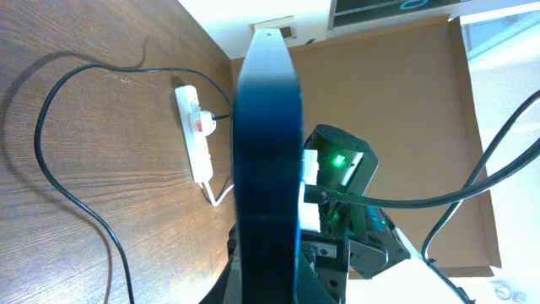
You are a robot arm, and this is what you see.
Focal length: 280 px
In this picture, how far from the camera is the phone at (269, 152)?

About 51 mm

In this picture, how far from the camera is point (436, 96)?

About 902 mm

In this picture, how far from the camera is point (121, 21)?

About 414 mm

